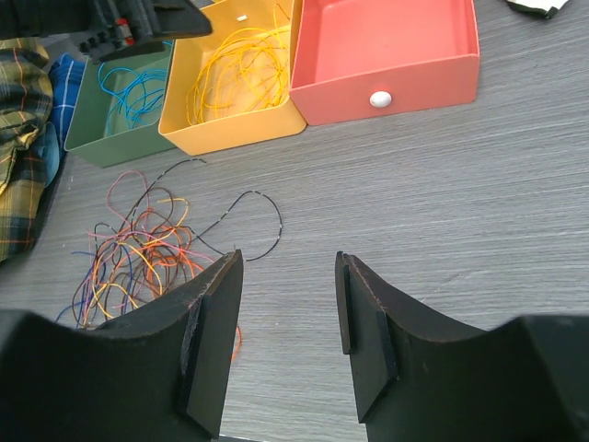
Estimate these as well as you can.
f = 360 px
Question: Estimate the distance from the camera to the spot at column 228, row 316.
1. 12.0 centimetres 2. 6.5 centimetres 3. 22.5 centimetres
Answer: 1. 12.0 centimetres

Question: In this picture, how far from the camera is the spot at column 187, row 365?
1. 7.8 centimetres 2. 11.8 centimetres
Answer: 1. 7.8 centimetres

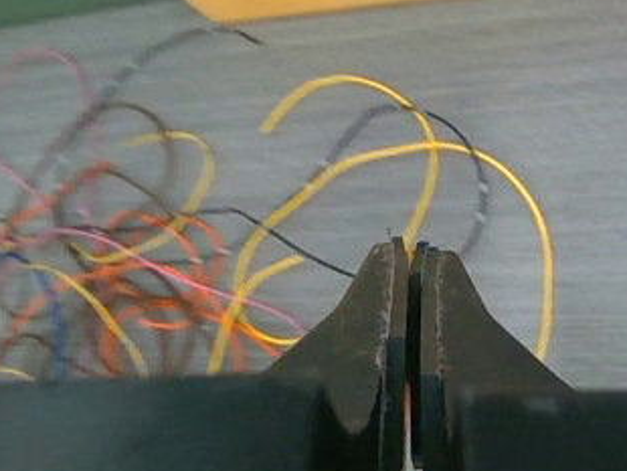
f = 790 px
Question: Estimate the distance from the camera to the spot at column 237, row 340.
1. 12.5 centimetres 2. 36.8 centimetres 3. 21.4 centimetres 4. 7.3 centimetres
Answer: 2. 36.8 centimetres

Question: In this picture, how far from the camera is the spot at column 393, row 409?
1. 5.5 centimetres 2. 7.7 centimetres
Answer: 2. 7.7 centimetres

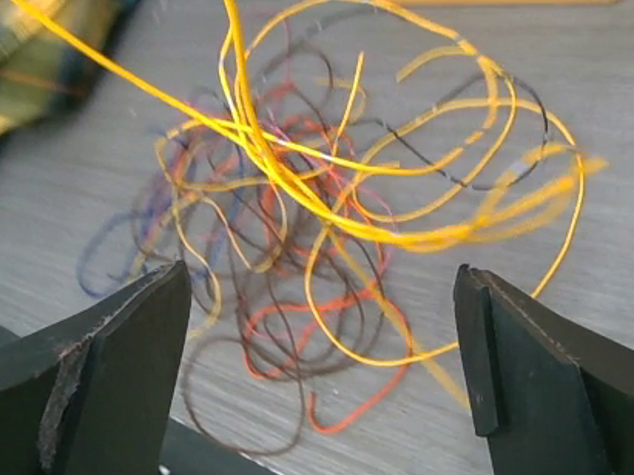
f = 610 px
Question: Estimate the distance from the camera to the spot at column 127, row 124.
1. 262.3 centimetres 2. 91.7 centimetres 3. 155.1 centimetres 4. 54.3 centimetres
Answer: 4. 54.3 centimetres

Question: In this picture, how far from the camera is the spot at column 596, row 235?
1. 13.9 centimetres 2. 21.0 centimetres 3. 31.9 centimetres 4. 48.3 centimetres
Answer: 3. 31.9 centimetres

